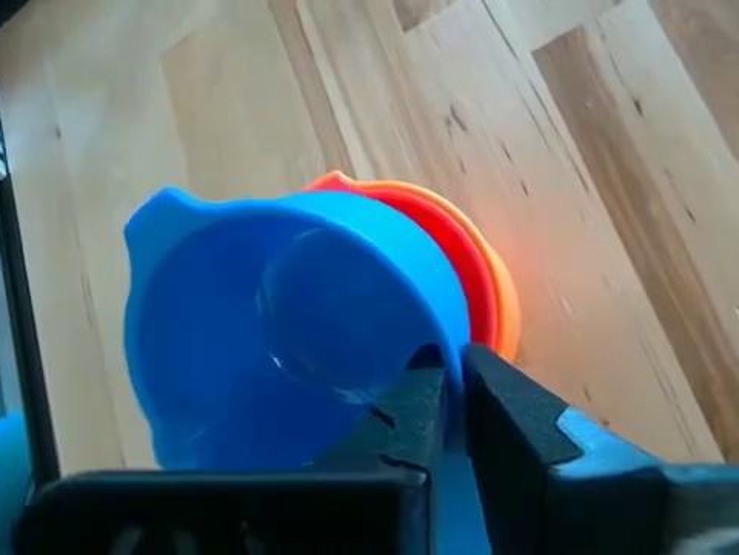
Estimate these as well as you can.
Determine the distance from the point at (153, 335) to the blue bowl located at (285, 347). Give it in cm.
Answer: ~3.8cm
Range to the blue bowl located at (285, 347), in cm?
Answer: ~14.5cm
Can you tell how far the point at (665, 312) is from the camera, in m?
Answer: ~0.165m
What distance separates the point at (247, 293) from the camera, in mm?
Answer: ~137mm
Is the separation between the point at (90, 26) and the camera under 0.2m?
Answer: no
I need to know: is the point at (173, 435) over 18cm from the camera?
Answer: no
